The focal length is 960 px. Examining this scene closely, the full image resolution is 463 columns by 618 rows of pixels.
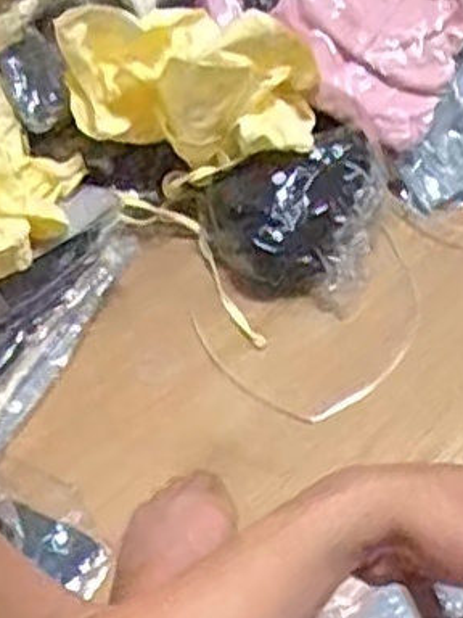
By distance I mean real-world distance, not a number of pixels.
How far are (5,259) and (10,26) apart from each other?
25.5cm

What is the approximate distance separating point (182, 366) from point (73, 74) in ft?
0.880

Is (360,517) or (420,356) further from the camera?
(420,356)

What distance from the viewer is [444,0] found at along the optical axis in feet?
2.899

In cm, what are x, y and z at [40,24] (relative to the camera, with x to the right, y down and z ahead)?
(-17.7, -26.5, 90.9)

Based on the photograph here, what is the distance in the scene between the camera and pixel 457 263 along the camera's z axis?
0.832m

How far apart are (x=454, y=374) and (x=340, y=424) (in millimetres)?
102

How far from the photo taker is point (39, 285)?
0.807m

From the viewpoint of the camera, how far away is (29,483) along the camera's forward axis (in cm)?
76.6

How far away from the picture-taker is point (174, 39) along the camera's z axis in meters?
0.823

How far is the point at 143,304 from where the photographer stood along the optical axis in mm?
860

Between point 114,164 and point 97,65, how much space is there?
92mm

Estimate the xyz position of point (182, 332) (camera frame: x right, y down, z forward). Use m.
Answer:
(-0.042, 0.020, 0.834)

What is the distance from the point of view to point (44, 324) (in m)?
0.820

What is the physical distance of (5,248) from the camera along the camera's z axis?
2.528 feet

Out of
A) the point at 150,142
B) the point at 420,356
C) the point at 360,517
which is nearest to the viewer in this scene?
the point at 360,517

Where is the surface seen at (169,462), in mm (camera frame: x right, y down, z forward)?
(-48, 121, 765)

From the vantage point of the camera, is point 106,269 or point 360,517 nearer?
point 360,517

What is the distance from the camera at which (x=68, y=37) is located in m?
0.814

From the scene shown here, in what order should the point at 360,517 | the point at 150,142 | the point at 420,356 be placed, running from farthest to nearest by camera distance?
the point at 150,142
the point at 420,356
the point at 360,517

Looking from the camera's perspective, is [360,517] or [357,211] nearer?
[360,517]

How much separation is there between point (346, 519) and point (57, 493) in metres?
0.394

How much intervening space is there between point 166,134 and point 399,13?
253mm
